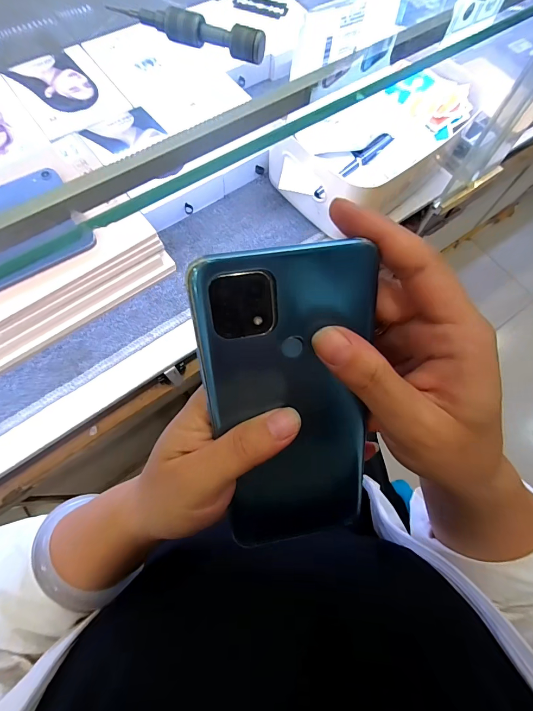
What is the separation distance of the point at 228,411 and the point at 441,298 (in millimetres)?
101

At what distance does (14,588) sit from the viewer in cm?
20.3

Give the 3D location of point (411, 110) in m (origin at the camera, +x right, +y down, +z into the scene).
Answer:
(0.214, -0.363, 0.510)

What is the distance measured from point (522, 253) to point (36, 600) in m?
1.76

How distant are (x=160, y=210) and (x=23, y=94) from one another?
298 mm

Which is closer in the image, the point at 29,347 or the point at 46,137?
the point at 29,347

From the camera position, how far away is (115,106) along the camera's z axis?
1.741ft

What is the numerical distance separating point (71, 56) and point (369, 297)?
71.9 cm

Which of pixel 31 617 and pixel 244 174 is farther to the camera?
pixel 244 174

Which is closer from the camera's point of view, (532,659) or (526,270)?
(532,659)

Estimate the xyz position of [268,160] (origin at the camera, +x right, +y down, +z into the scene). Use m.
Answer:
(0.004, -0.298, 0.527)

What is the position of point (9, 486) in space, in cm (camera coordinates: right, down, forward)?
(-33.7, 17.2, 45.2)

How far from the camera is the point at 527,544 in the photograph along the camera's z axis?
21.7 cm

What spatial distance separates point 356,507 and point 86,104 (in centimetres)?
66.4

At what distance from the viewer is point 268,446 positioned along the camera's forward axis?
0.14 meters

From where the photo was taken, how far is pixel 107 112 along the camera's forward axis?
526mm

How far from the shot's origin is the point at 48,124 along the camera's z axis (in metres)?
0.50

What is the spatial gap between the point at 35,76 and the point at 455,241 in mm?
1270

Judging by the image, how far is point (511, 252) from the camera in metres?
1.40

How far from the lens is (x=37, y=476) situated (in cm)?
46.5

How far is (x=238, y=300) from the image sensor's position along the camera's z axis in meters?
0.13

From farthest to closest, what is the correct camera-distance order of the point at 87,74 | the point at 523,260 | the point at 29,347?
1. the point at 523,260
2. the point at 87,74
3. the point at 29,347

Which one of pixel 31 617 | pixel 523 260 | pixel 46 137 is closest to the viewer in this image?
pixel 31 617
